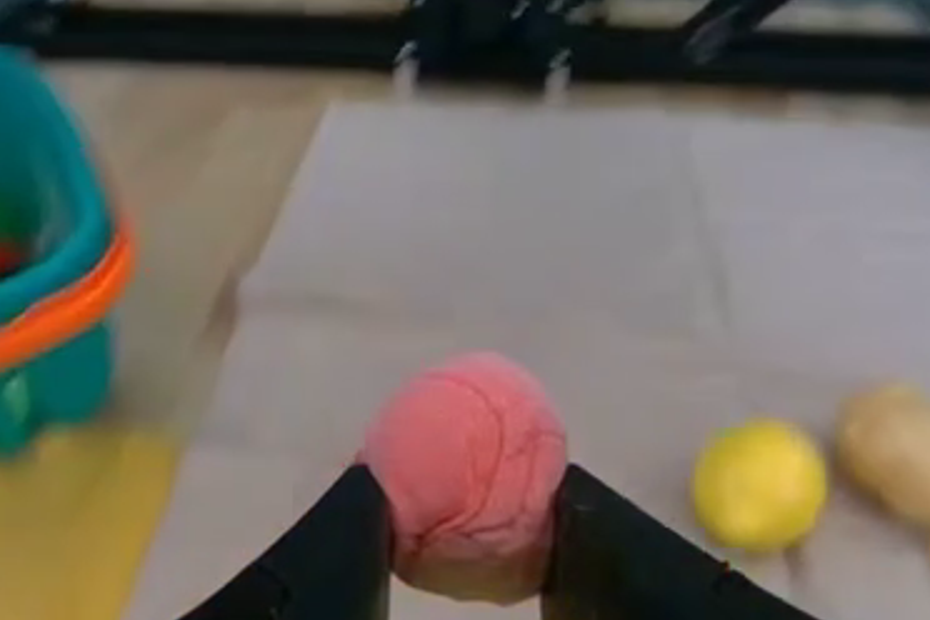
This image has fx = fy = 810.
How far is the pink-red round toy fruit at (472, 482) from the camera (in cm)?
9.8
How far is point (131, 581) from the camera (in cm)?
28.0
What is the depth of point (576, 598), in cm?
8.5
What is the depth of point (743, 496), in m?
0.268
